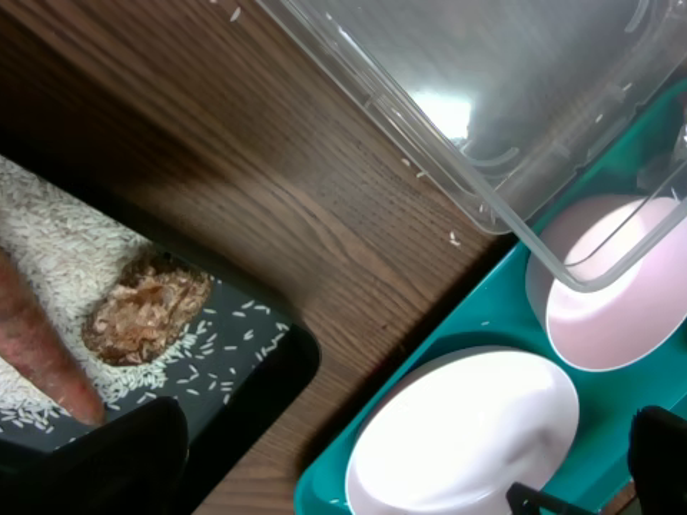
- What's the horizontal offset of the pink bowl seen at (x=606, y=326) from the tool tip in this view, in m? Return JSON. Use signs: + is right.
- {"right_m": 0.141}
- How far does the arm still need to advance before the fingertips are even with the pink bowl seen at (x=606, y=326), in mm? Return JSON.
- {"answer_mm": 206}
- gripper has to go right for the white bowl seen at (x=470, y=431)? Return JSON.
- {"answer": true}
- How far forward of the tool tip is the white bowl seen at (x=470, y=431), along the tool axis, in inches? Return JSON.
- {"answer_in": 7.6}
